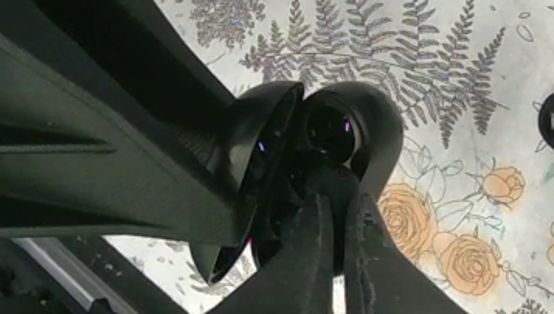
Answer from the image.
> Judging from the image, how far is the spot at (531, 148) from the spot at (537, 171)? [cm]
1.1
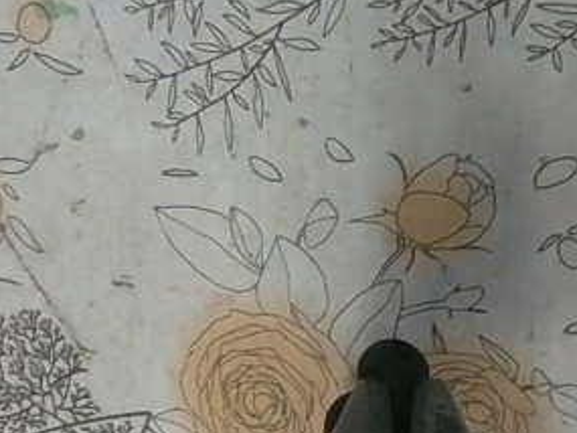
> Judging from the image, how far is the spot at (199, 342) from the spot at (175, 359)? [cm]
0.7
